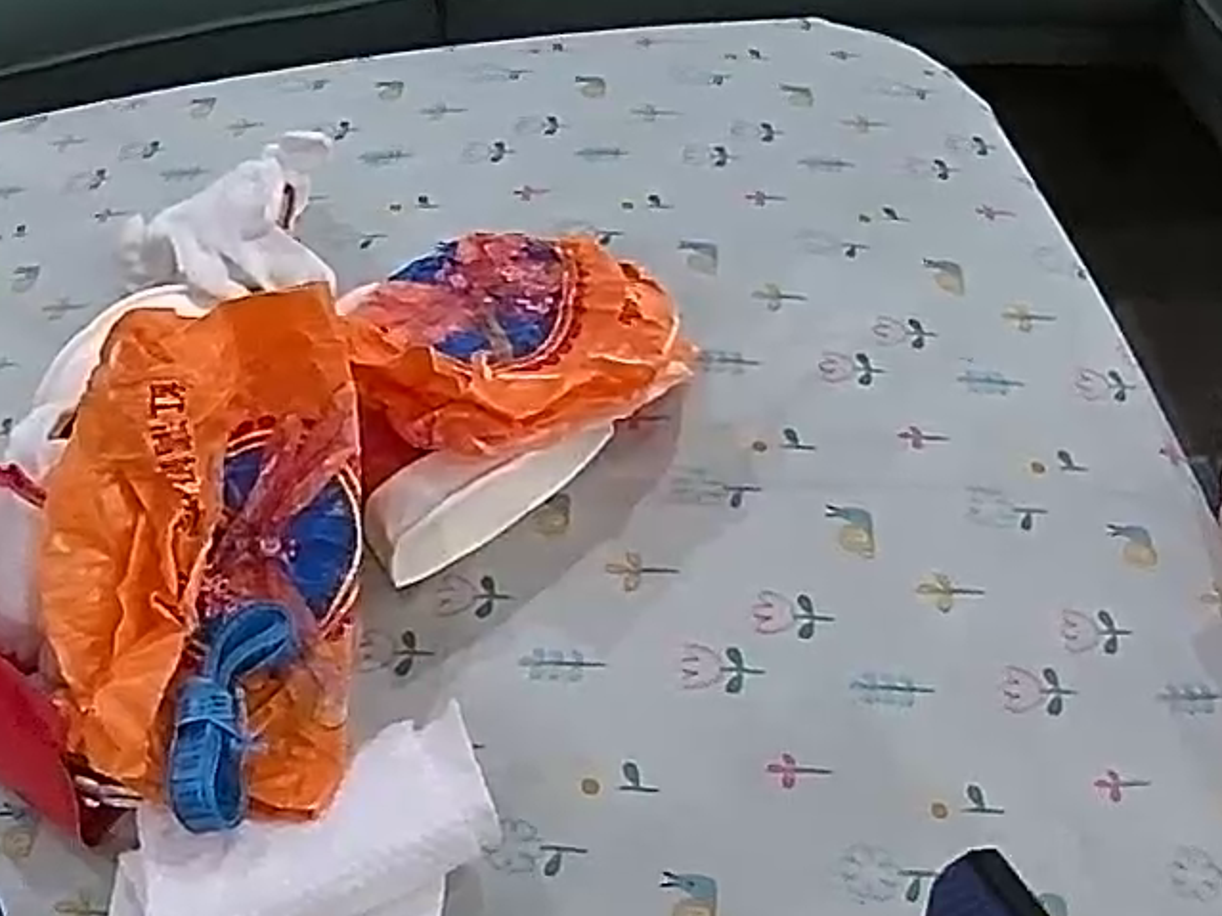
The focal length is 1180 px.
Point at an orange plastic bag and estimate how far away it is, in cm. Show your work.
Position in the image: (203, 490)
Edge pixels: (41, 551), (360, 551)
Span in pixels = 360 − 41 = 319 px
True span ≈ 8.9 cm
Depth = focal length × true span / span in pixels = 1180 × 8.9 / 319 = 32.9 cm
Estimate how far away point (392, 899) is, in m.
0.283
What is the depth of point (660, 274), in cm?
43.9
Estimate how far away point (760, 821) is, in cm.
30.5
